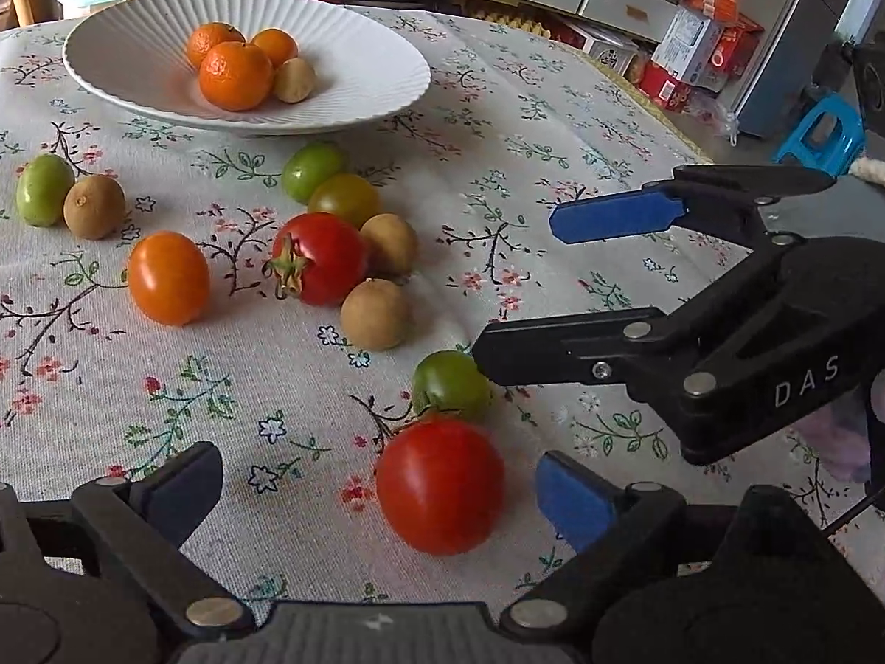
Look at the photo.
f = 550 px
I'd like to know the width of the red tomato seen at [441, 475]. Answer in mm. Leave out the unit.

36

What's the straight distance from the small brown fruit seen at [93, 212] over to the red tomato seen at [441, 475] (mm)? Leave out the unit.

164

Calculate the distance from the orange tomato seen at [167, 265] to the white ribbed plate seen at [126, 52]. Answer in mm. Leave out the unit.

180

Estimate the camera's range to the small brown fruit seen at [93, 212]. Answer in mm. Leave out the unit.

195

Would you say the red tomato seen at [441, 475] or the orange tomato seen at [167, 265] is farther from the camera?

orange tomato

